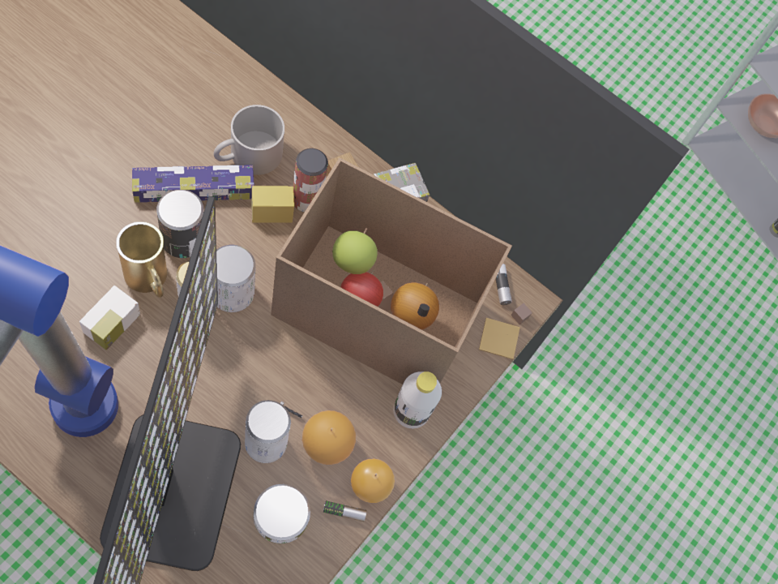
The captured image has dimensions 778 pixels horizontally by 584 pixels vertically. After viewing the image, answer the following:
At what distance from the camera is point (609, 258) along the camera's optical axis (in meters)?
2.69

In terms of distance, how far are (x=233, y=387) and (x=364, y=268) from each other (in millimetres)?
287

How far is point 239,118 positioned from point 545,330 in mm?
903

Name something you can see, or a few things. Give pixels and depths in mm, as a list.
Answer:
- box (193, 181): 1735 mm
- can (309, 176): 1670 mm

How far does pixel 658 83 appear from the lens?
295.0cm

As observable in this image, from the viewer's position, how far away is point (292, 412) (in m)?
1.63

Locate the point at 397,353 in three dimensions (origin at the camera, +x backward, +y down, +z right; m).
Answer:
(-1.583, 0.095, 0.013)

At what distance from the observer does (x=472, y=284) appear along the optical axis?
5.615ft

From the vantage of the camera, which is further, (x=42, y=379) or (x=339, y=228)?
(x=339, y=228)

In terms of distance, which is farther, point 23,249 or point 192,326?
point 23,249

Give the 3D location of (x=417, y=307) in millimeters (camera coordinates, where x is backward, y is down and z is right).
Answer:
(-1627, 25, 46)

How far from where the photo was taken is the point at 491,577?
2.30 meters

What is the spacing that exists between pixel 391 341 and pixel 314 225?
236mm

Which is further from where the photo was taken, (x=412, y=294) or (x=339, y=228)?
(x=339, y=228)

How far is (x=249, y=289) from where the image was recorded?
5.369 ft

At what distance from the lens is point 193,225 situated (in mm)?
1626

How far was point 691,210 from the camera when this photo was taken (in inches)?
109.70

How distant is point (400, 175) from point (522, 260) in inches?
21.47
